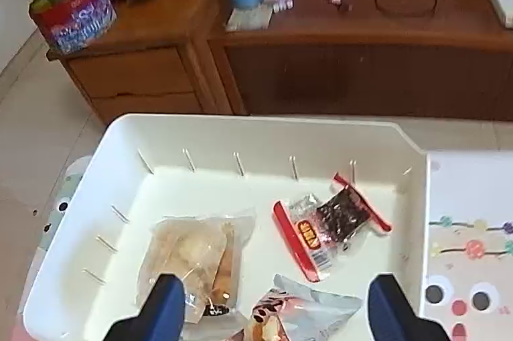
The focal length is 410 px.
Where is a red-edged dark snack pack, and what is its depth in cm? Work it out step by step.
Location: (327, 220)
Endpoints: (288, 247), (363, 195)
Size in pixels = √((363 - 288)² + (247 - 195)²) = 91 px
Real size ≈ 8.3 cm
Distance from the camera = focal length × real size / size in pixels = 410 × 8.3 / 91 = 37.4 cm
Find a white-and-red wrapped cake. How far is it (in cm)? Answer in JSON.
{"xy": [286, 335], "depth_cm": 27.3}
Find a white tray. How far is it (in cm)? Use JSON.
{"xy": [74, 251], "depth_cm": 35.3}
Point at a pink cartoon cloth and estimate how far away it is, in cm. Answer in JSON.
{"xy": [508, 297], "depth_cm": 31.3}
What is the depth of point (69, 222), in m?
0.35
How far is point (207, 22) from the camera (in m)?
1.08
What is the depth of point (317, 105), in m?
1.31
